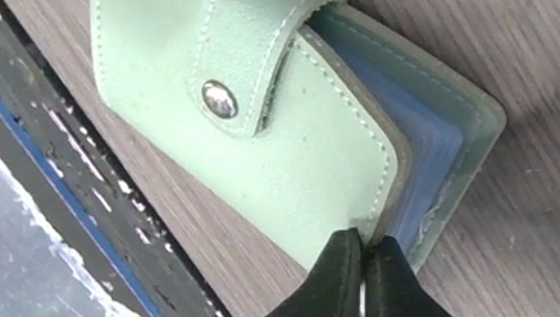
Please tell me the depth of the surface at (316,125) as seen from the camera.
5.4in

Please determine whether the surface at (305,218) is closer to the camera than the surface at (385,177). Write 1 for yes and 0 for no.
0

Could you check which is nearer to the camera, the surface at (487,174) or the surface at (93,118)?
The surface at (487,174)

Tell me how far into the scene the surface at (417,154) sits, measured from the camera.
5.1in

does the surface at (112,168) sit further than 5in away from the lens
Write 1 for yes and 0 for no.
1

